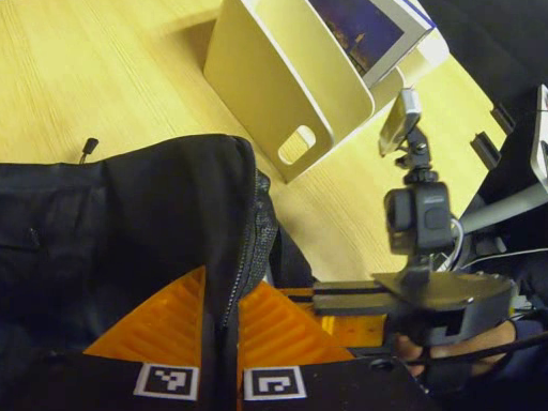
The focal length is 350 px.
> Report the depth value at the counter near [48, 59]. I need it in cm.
35.8 centimeters from the camera.
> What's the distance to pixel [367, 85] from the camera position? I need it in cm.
Estimated at 40.3 centimeters.
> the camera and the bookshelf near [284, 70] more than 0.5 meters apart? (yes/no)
No
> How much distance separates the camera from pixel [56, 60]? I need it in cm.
36.3 centimeters, roughly.
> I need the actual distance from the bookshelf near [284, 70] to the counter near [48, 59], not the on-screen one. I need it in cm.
~33.4 centimeters
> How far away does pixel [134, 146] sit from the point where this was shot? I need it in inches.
Close to 15.2 inches.
